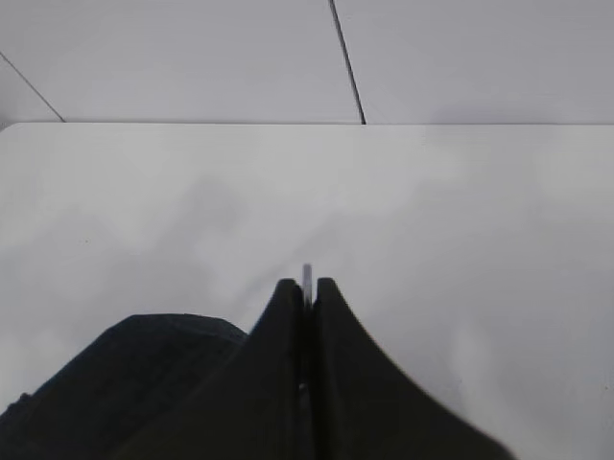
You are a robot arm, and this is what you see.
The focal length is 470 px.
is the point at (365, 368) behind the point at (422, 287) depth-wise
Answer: Nope
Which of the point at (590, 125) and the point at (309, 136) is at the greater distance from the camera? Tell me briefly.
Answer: The farther one is the point at (309, 136).
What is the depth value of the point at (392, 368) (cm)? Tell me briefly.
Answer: Estimated at 8.0 centimetres.
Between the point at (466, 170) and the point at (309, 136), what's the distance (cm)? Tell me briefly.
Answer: Looks like 16.6 centimetres.
